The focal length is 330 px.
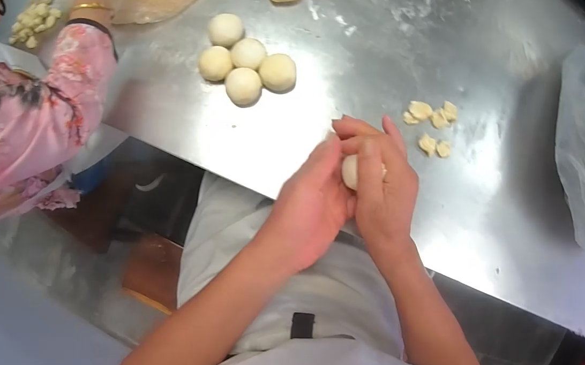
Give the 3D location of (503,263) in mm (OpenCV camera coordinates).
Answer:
(324, 120, 418)

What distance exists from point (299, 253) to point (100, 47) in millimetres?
299

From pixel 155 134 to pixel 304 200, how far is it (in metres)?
0.234

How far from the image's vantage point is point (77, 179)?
0.501 meters

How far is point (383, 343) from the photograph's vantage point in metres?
0.386

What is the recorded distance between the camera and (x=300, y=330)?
34.7cm

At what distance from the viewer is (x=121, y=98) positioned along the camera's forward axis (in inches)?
16.12

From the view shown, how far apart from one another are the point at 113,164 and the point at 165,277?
25.0 centimetres

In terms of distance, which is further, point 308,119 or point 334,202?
point 308,119

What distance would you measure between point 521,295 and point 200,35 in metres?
0.630

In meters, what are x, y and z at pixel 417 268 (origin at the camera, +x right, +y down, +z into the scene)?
(0.138, 0.093, 0.335)

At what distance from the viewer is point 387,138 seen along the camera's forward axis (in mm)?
306

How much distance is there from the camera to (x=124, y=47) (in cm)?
41.2

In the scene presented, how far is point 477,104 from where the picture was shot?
42.7 cm

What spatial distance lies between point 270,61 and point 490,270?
0.426 m

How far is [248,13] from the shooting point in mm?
417

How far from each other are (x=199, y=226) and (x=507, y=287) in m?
0.518

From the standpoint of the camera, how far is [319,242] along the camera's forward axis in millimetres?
317

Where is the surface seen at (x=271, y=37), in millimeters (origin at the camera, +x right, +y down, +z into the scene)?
(-26, -195, 413)
